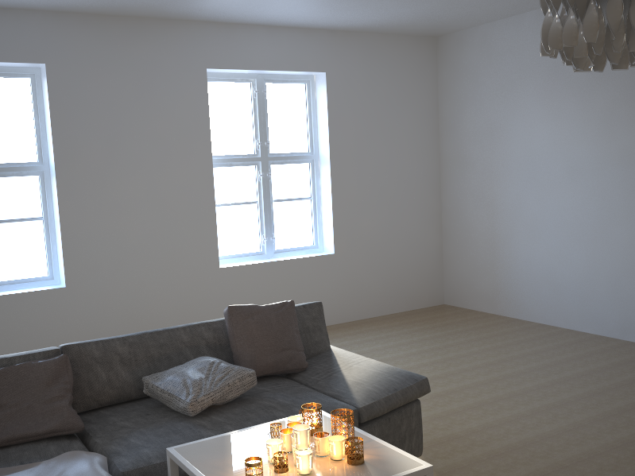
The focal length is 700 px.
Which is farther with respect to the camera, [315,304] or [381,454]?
[315,304]

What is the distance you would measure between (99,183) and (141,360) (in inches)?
98.9

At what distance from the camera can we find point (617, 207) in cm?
570

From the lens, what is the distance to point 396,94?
7071 mm

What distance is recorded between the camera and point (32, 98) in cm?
549

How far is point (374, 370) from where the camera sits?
353 centimetres

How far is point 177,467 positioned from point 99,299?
329cm

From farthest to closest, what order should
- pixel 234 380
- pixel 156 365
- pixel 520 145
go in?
pixel 520 145, pixel 156 365, pixel 234 380

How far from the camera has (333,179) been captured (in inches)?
265

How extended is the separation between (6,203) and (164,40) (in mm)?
1811

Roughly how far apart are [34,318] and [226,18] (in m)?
2.87

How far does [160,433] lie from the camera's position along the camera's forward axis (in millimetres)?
2938

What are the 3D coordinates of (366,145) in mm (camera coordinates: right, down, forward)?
(481, -908, 6912)

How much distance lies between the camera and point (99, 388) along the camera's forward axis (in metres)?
3.32

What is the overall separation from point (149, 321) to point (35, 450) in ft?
9.96

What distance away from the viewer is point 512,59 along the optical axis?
6477 mm

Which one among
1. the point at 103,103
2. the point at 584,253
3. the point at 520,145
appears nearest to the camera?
the point at 103,103

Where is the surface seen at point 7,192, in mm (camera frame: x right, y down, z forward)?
(-2411, -352, 5454)

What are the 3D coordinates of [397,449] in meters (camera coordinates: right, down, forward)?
(0.28, 0.75, 2.49)

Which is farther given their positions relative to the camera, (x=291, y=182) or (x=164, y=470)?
(x=291, y=182)

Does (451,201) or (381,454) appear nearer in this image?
(381,454)

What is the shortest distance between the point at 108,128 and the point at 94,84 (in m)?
0.35

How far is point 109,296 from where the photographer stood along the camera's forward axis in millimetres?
5663
